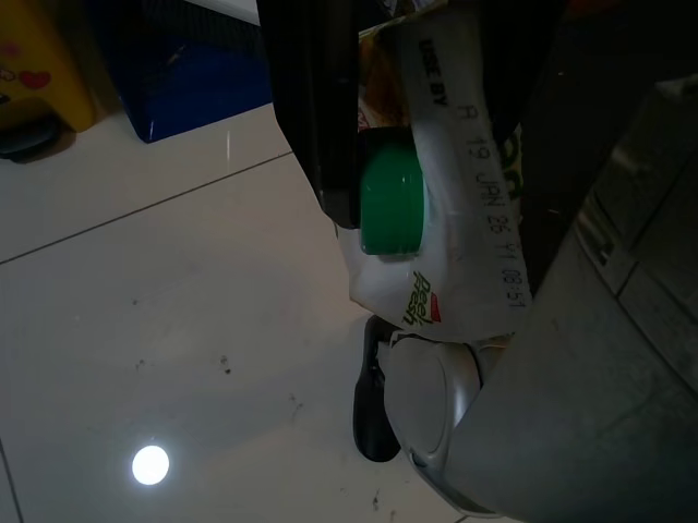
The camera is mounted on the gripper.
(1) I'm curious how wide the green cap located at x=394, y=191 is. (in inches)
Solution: 0.5 in.
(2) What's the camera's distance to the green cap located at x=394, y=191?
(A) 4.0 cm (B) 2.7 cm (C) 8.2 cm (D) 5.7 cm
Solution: C
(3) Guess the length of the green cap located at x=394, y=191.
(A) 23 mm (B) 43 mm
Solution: A
